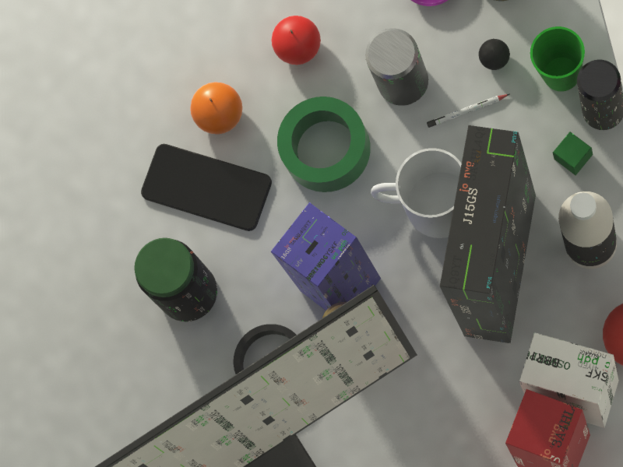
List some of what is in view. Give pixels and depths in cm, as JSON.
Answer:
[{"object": "mug", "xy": [425, 190], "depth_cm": 312.1}, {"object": "box", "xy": [324, 259], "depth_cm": 289.5}]

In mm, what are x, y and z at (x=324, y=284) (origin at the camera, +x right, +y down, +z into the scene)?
(15, 60, 2905)

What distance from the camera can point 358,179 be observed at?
3.14m

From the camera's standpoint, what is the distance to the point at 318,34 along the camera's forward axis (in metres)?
3.16

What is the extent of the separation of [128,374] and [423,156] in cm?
46.9

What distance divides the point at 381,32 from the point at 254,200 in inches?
10.92

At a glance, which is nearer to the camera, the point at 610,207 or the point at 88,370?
the point at 610,207

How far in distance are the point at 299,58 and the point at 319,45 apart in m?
0.03

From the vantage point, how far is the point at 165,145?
318.6cm

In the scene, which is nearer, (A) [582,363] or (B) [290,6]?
(A) [582,363]

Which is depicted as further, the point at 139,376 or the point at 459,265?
the point at 139,376

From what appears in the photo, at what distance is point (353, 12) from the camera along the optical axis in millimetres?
3198

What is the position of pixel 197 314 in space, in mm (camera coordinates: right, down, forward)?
(-144, 103, 3107)

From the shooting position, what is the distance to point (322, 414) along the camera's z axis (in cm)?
292.6

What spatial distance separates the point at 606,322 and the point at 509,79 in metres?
0.35

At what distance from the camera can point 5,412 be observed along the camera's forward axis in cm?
314.3

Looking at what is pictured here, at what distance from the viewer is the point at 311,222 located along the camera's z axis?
2.91 m

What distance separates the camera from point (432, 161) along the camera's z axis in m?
3.07
